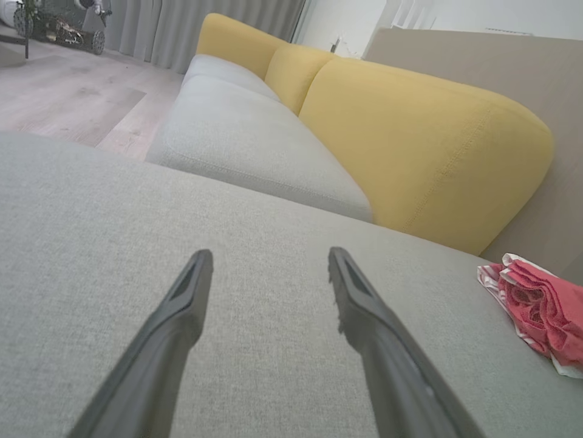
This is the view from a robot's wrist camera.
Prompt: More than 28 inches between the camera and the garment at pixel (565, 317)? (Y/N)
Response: N

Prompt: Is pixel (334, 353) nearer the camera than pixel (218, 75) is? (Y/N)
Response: Y

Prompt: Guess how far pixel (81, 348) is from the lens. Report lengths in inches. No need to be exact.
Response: 7 inches

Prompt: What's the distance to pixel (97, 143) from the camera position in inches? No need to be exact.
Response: 46 inches

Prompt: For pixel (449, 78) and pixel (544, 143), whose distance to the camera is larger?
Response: Pixel (449, 78)

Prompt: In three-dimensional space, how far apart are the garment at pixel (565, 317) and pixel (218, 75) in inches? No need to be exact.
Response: 69 inches

